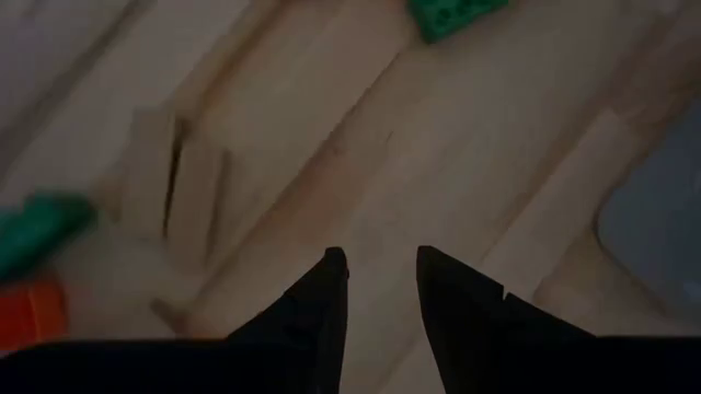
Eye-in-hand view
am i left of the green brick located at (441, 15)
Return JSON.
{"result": true}
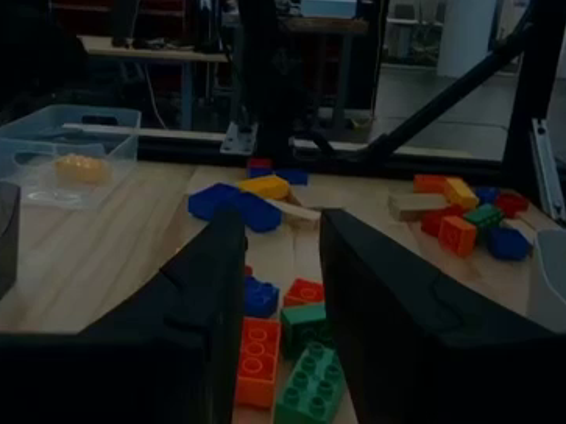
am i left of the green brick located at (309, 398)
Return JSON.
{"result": true}
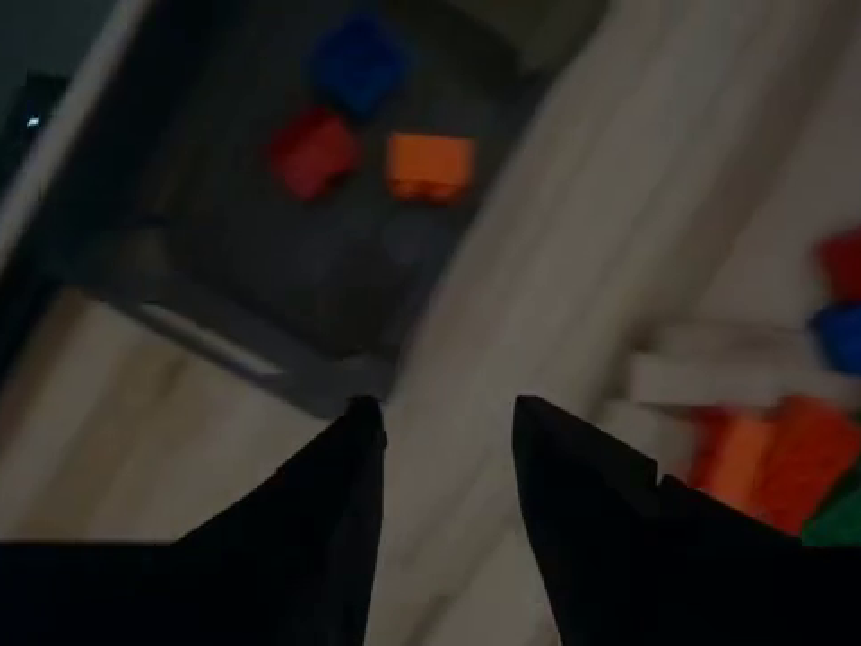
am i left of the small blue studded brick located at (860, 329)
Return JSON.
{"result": true}
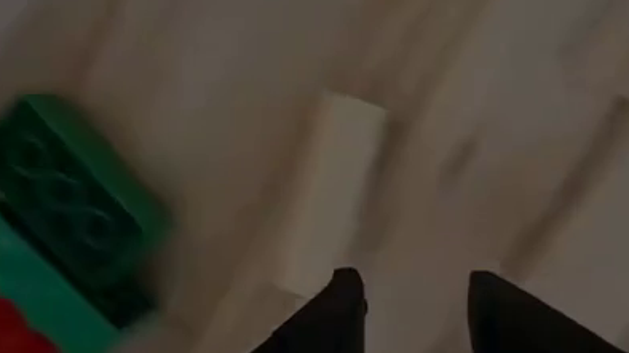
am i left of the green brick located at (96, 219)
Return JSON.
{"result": false}
